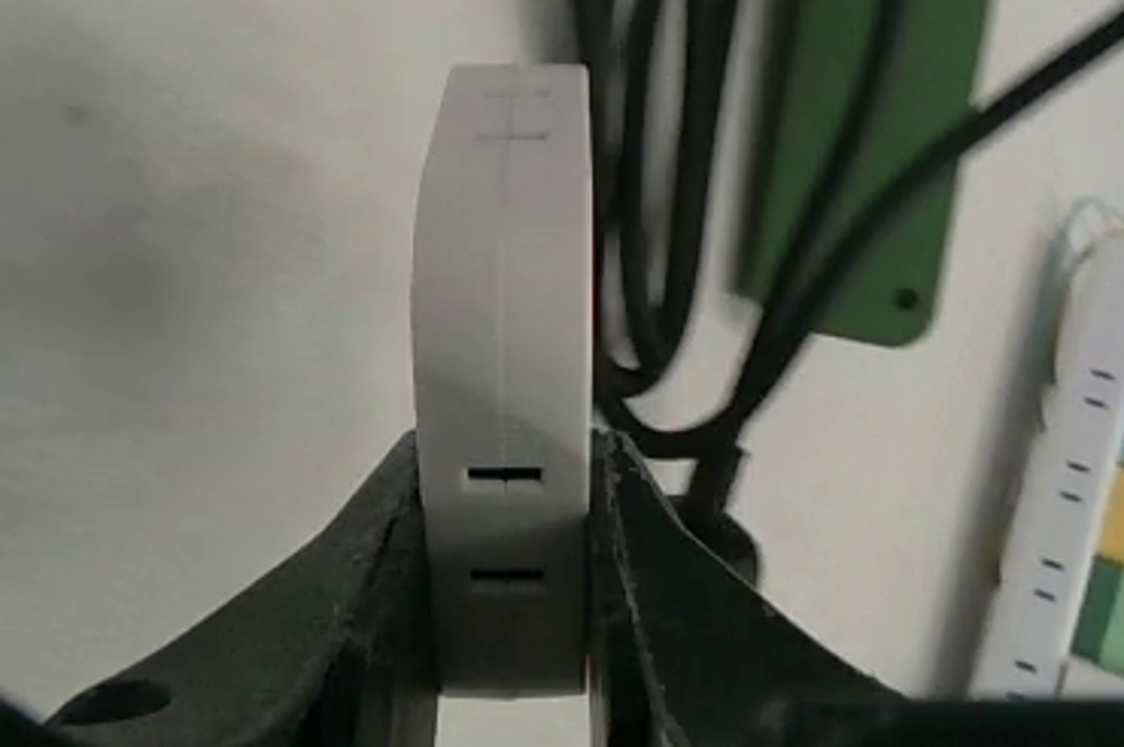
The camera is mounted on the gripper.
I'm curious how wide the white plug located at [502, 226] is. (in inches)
0.7
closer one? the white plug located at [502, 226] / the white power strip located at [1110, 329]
white plug
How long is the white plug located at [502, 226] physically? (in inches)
2.6
